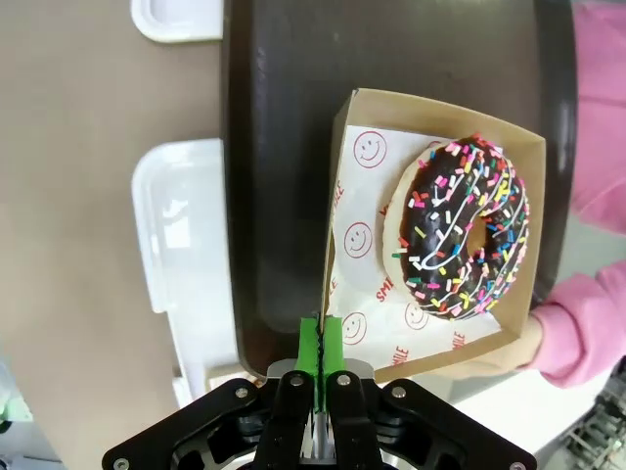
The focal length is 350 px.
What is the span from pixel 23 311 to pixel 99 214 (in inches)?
6.79

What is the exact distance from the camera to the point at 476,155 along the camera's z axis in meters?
0.154

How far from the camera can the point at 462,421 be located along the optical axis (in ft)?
0.280

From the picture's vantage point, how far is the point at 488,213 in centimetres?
16.4

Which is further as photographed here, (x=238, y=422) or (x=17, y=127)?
(x=17, y=127)

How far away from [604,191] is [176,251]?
570mm

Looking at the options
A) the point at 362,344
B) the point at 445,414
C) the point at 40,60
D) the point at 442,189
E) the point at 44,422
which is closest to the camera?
the point at 445,414

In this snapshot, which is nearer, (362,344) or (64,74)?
(362,344)

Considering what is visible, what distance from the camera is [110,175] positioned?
0.330m

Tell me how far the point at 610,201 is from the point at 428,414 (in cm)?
49.6

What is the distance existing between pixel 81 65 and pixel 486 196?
38.9 cm

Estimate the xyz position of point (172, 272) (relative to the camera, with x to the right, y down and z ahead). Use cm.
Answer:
(-15.8, 3.3, 37.4)

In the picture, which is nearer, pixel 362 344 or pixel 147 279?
pixel 362 344

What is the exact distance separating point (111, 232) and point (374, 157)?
0.311m

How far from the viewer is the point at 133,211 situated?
35.1 centimetres

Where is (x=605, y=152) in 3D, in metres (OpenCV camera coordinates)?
(0.400, -0.124, 0.355)

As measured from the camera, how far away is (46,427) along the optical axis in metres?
0.377

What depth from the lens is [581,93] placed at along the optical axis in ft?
1.168

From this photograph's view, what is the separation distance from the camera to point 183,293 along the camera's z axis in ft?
1.270

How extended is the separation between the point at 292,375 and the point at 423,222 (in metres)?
0.086

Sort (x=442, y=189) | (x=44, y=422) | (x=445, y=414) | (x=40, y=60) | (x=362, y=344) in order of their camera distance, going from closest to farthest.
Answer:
(x=445, y=414) → (x=442, y=189) → (x=362, y=344) → (x=40, y=60) → (x=44, y=422)

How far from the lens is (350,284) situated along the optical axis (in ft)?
0.580

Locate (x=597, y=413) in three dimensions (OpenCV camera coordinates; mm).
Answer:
(4811, 2890, 4092)
